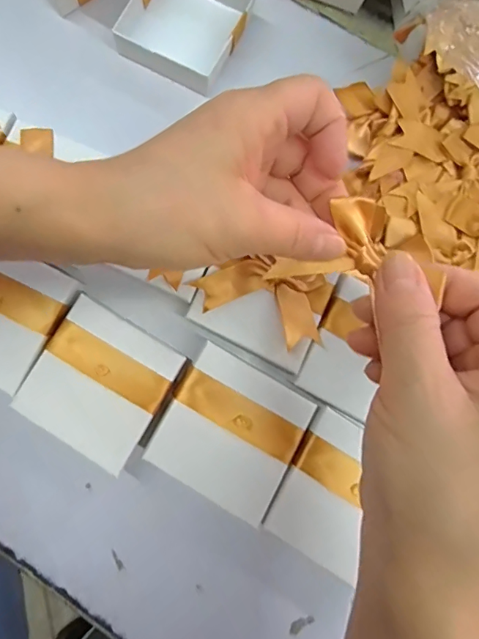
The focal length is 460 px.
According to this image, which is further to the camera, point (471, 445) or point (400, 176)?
point (400, 176)

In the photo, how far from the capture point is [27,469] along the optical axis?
0.28 metres

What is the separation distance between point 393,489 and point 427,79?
0.24 meters

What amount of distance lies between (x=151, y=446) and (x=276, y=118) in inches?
7.16

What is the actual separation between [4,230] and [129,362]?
0.405ft

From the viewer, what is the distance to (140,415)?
26.0 cm

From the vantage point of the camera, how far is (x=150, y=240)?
153 millimetres

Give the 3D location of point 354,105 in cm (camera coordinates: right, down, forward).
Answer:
(7.3, -14.0, 28.1)

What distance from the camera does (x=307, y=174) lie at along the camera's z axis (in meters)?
0.19

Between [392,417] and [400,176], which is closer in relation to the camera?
[392,417]

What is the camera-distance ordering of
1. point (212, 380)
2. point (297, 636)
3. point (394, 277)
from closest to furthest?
point (394, 277) → point (212, 380) → point (297, 636)

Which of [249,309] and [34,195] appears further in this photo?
[249,309]

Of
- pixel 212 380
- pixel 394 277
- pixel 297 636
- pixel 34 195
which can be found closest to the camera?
pixel 34 195

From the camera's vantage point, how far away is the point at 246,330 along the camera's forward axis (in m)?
0.27

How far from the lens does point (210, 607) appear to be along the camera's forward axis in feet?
0.94

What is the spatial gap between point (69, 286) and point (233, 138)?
0.15 m

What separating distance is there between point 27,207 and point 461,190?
0.810 feet

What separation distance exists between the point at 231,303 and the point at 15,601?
25.4 cm

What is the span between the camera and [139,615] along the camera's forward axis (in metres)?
0.28

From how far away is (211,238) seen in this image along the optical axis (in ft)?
0.51

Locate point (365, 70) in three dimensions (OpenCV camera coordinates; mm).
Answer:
(87, -176, 302)

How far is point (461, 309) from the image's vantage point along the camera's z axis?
18.1cm

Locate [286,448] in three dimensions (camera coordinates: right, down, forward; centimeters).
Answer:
(2.3, 6.4, 27.0)
